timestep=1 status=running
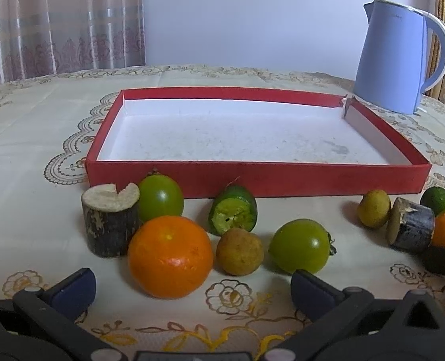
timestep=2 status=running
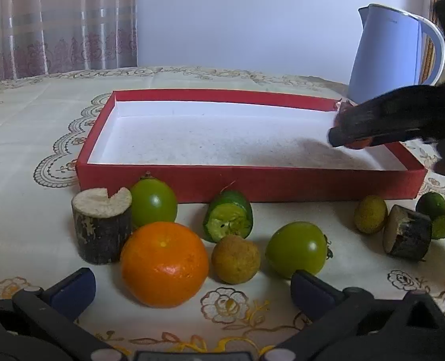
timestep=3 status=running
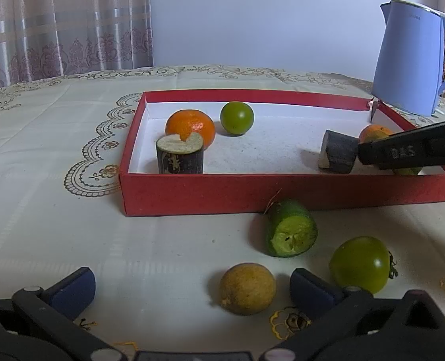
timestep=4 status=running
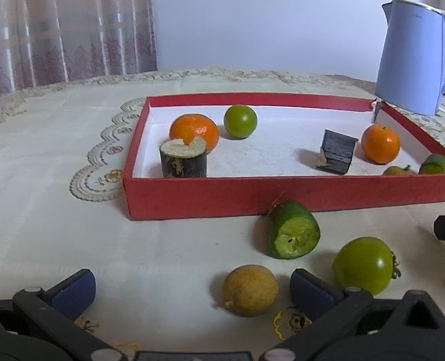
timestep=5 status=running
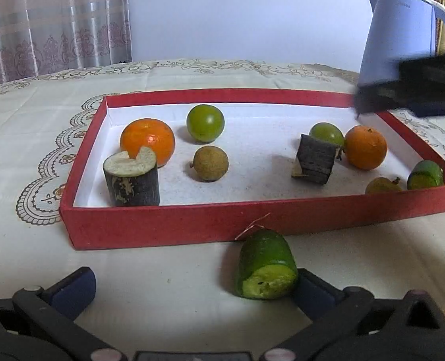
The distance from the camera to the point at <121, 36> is 113 cm.
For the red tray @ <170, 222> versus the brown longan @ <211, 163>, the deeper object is the brown longan.
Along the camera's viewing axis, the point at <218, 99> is 31 cm out.
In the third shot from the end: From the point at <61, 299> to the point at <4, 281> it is 8 cm.
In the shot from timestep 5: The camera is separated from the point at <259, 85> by 45 cm.
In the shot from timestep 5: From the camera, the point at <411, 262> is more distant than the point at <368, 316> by 9 cm.
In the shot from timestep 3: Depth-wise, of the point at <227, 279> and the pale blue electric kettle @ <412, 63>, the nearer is the point at <227, 279>.
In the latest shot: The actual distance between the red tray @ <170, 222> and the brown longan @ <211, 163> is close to 7 cm.
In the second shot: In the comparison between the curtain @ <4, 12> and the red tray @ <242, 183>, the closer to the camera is the red tray.
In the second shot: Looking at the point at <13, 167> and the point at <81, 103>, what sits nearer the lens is the point at <13, 167>.
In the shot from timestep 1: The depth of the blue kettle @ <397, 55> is 47 cm.
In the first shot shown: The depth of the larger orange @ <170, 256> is 13 cm.
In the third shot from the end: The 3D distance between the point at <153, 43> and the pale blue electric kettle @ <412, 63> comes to 109 cm.
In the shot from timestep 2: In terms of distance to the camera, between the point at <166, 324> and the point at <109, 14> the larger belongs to the point at <109, 14>.
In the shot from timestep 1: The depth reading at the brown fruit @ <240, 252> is 15 cm.
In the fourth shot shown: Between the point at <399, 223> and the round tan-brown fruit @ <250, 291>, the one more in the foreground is the round tan-brown fruit @ <250, 291>.
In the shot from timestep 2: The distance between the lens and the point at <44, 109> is 36 cm.
